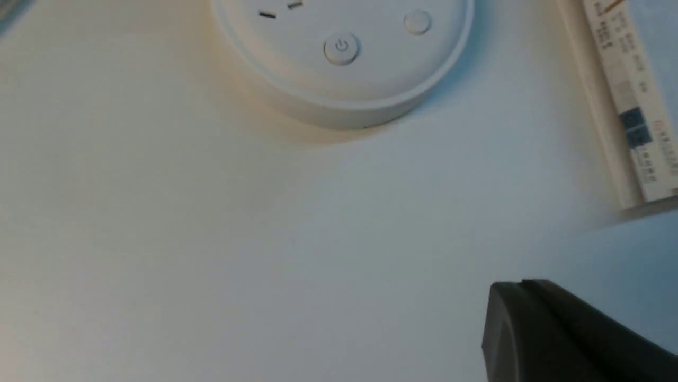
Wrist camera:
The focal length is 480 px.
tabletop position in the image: 212,238
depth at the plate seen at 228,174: No plate in view
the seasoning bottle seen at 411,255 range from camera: Seasoning bottle not visible
